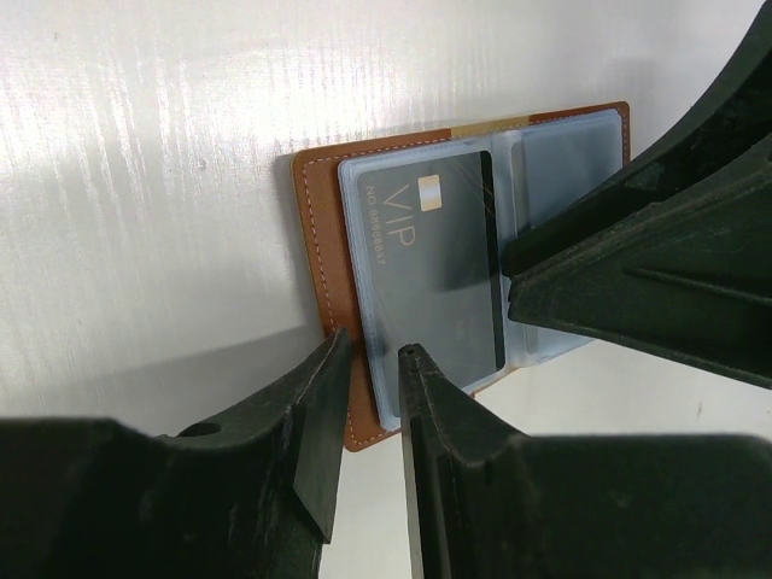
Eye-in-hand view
Q1. How far is the wallet from the end effector fingertips (cm)?
A1. 5.9 centimetres

Q2. What is the distance that the fingertips are from the grey credit card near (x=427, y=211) (cm)?
A2. 5.0 centimetres

